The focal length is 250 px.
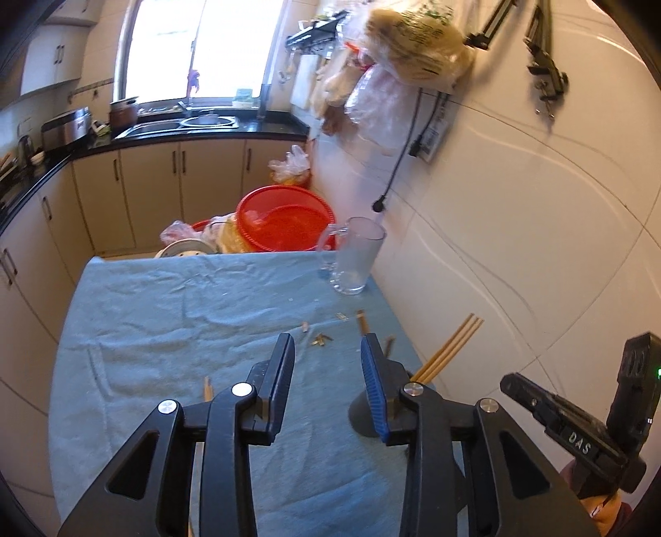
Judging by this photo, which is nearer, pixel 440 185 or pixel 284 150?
pixel 440 185

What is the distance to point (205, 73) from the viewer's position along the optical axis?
47.28 inches

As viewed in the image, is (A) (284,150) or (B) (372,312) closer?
(B) (372,312)

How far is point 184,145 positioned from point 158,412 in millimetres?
1414

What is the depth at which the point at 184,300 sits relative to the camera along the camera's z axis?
0.428 m

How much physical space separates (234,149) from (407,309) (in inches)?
46.22

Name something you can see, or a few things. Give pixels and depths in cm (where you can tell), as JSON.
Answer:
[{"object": "glass mug", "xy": [355, 260]}, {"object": "blue cloth", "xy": [165, 314], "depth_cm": 39.3}, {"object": "holder", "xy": [360, 417], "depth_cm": 33.9}, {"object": "tiled wall", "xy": [517, 248], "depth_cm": 36.3}, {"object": "loose chopstick", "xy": [208, 388], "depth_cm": 32.3}, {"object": "red basin", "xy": [285, 223], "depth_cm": 95.6}]

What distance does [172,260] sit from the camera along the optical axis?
48.9 cm

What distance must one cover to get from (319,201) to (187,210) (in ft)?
3.009

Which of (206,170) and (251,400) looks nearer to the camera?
(251,400)

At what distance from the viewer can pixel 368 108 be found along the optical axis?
21.40 inches

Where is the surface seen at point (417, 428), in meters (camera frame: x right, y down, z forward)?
(0.026, 0.044, 0.061)

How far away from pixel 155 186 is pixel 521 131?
1.574m

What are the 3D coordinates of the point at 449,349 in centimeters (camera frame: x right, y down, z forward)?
(15.7, 9.6, 29.4)

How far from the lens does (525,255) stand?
348mm

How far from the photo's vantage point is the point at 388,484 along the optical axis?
274 millimetres

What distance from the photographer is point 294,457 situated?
0.285 m

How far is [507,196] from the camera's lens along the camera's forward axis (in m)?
0.367
